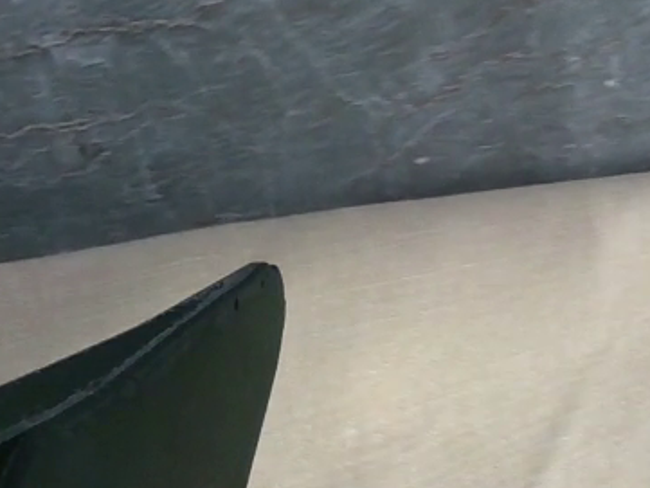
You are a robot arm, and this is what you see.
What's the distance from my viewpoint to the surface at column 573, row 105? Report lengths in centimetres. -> 22.4 cm
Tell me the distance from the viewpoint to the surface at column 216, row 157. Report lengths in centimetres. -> 18.8 cm
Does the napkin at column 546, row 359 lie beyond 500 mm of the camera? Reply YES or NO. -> NO
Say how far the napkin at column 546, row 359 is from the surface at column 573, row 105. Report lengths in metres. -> 0.078 m
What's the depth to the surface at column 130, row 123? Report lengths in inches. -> 7.1 in
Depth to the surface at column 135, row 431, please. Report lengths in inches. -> 3.9 in
